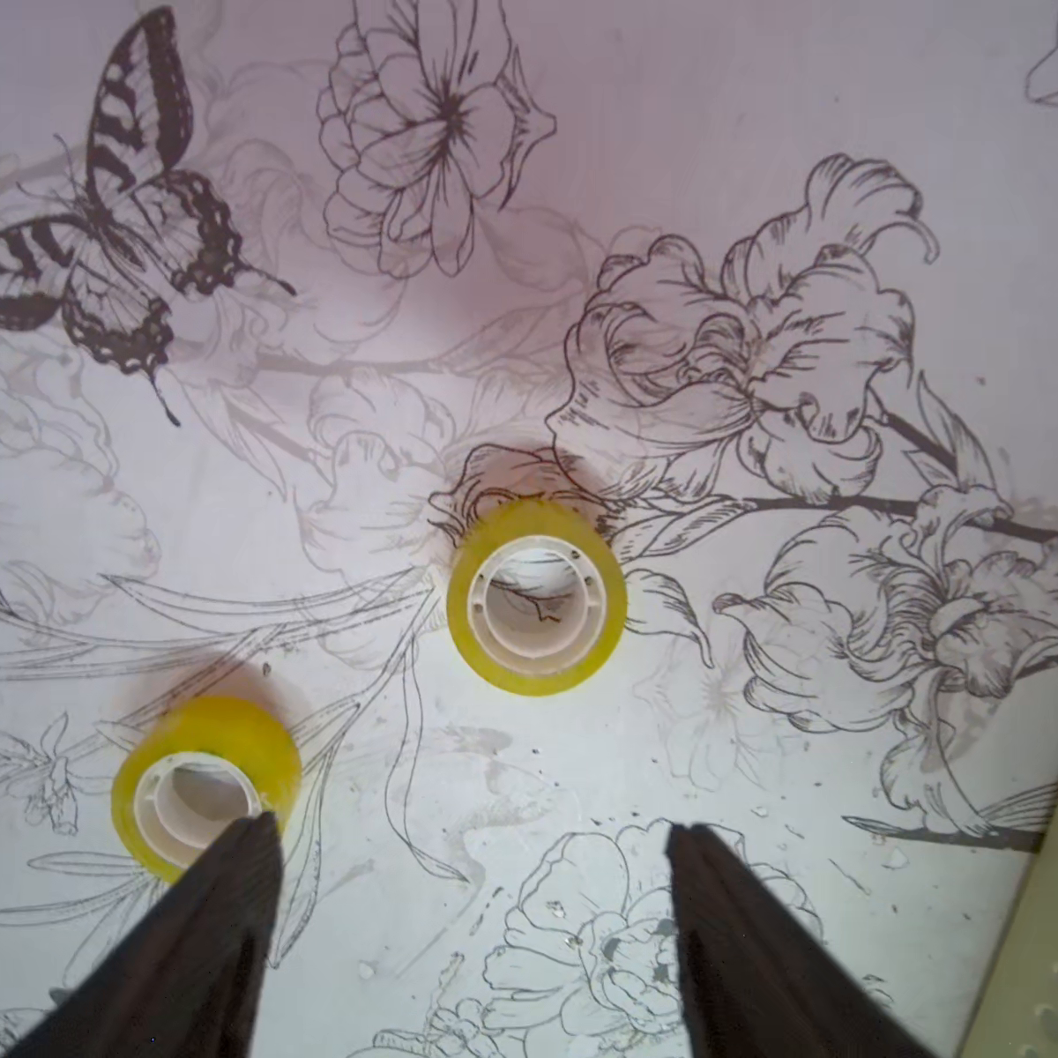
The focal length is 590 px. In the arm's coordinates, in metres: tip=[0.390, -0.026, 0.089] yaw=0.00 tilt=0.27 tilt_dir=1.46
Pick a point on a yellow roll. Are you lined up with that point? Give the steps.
Yellow roll: at (534, 597)
Spot straight below the gripper: (467, 678)
Gap right in the image ≈ 0.019 m
Gap up in the image ≈ 0.015 m
Image right, in the arm's axes = (cos(yaw), sin(yaw)) = (cos(0.00), sin(0.00)) = (1.000, 0.000)
Image up, in the arm's axes = (-sin(yaw), cos(yaw)) = (0.000, 1.000)
Move = gap right × image right + gap up × image up = 0.019 × (1.000, 0.000) + 0.015 × (0.000, 1.000) = (0.019, 0.015) m
Target = tip + move = (0.390, -0.026) + (0.019, 0.015) = (0.409, -0.011) m
Length of the move = √(0.019² + 0.015²) = 0.024 m
Lined up (within 0.02 m)? 0.024 ≥ 0.02, so no
